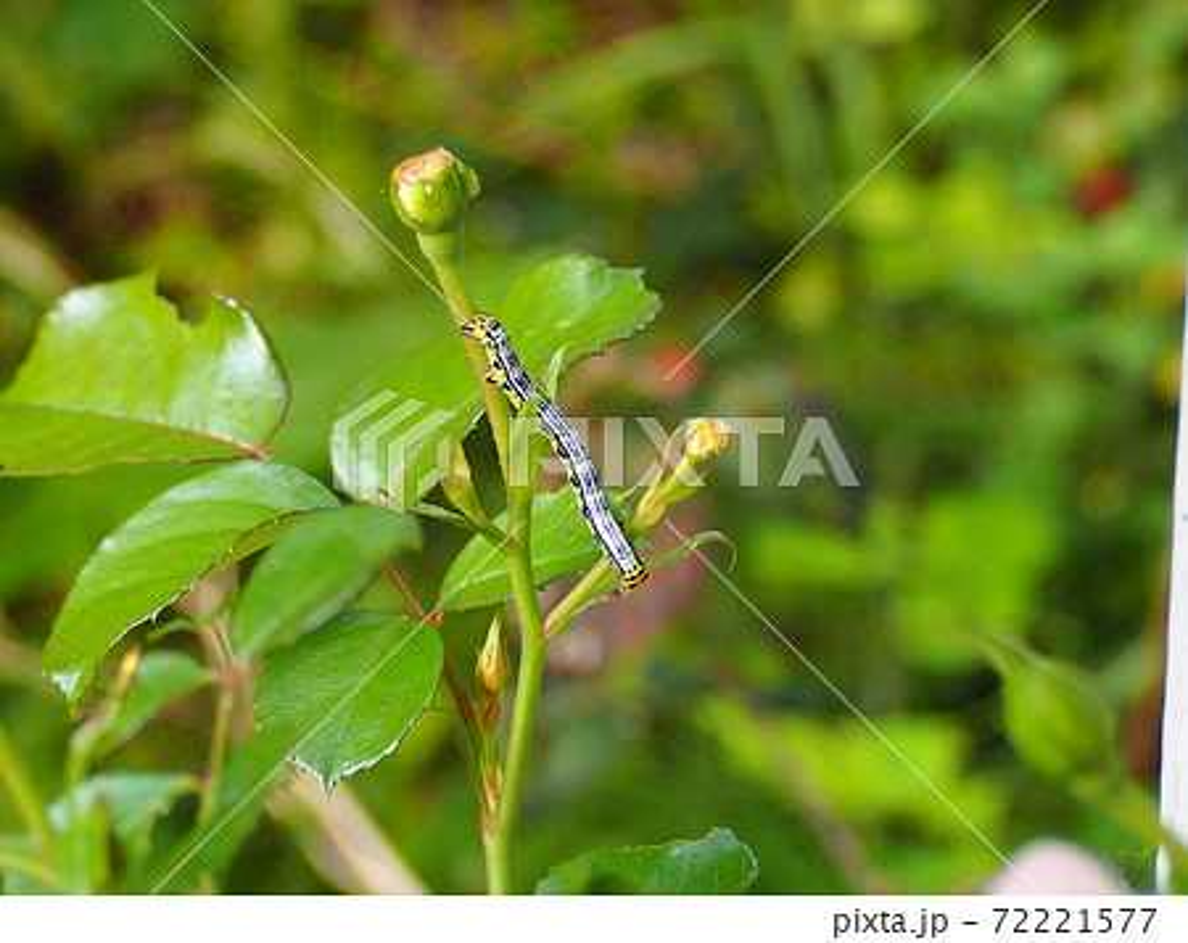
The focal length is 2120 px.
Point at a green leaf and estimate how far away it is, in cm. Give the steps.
Position in the image: (447, 384)
Edge pixels: (336, 471), (634, 270)
Size in pixels = √((634 - 336)² + (471 - 270)²) = 359 px
Actual size ≈ 4.9 cm
Depth = focal length · actual size / size in pixels = 2120 · 4.9 / 359 = 28.9 cm
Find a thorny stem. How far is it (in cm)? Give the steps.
Position in the image: (524, 595)
Edge pixels: (455, 231), (508, 891)
Size in pixels = √((508 - 455)² + (891 - 231)²) = 662 px
Actual size ≈ 8.1 cm
Depth = focal length · actual size / size in pixels = 2120 · 8.1 / 662 = 25.9 cm
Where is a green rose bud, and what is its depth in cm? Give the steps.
Position in the image: (431, 191)
Edge pixels: (397, 212), (471, 170)
Size in pixels = √((471 - 397)² + (212 - 170)²) = 85 px
Actual size ≈ 1.1 cm
Depth = focal length · actual size / size in pixels = 2120 · 1.1 / 85 = 27.4 cm
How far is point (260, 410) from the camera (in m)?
0.295
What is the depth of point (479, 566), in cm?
28.2
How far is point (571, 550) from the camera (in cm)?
28.1
